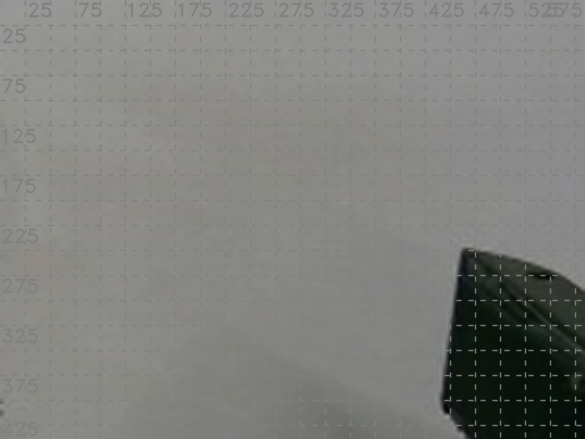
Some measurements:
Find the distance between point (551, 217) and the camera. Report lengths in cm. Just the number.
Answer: 15
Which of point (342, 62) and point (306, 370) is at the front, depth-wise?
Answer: point (306, 370)
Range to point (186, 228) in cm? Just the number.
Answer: 15
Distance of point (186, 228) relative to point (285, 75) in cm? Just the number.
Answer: 4
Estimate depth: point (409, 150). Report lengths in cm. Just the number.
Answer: 16
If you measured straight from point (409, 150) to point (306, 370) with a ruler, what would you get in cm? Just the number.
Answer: 5
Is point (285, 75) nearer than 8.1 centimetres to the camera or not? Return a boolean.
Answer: false
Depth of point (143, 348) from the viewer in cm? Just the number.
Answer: 13
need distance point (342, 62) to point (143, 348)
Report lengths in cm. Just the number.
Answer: 8
